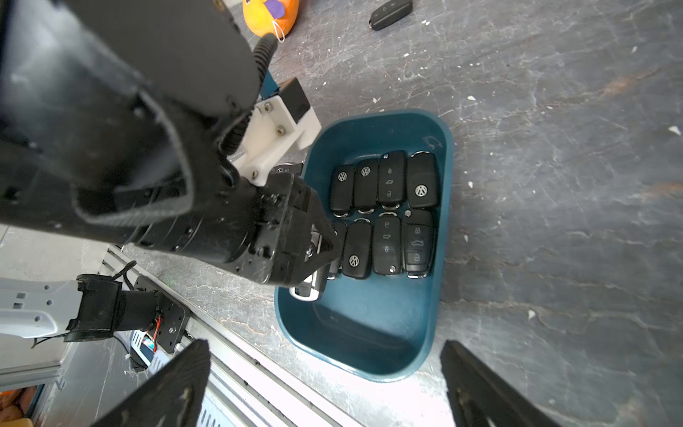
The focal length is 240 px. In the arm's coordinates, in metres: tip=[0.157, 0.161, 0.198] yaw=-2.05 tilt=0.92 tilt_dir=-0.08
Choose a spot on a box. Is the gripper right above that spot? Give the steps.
Box: pixel (369, 332)
Going straight down, the gripper lands at: (411, 326)
Error right in the image ≈ -0.045 m
Error up in the image ≈ -0.007 m
Image right, in the arm's axes = (cos(yaw), sin(yaw)) = (cos(-2.05), sin(-2.05)) = (-0.461, -0.887)
Image up, in the arm's axes = (-sin(yaw), cos(yaw)) = (0.887, -0.461)
Move = error right × image right + error up × image up = -0.045 × (-0.461, -0.887) + (-0.007) × (0.887, -0.461) = (0.015, 0.043) m
Target = tip + move = (0.157, 0.161) + (0.015, 0.043) = (0.172, 0.204) m
Distance to move = √(0.015² + 0.043²) = 0.046 m
Lined up (within 0.02 m)? 0.046 ≥ 0.02, so no
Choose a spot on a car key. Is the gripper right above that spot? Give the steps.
Car key: pixel (308, 291)
Going straight down, the gripper lands at: (411, 326)
Error right in the image ≈ -0.074 m
Error up in the image ≈ 0.029 m
Image right, in the arm's axes = (cos(yaw), sin(yaw)) = (cos(-2.05), sin(-2.05)) = (-0.461, -0.887)
Image up, in the arm's axes = (-sin(yaw), cos(yaw)) = (0.887, -0.461)
Move = error right × image right + error up × image up = -0.074 × (-0.461, -0.887) + 0.029 × (0.887, -0.461) = (0.060, 0.052) m
Target = tip + move = (0.157, 0.161) + (0.060, 0.052) = (0.217, 0.213) m
Distance to move = √(0.060² + 0.052²) = 0.079 m
Lined up (within 0.02 m)? 0.079 ≥ 0.02, so no
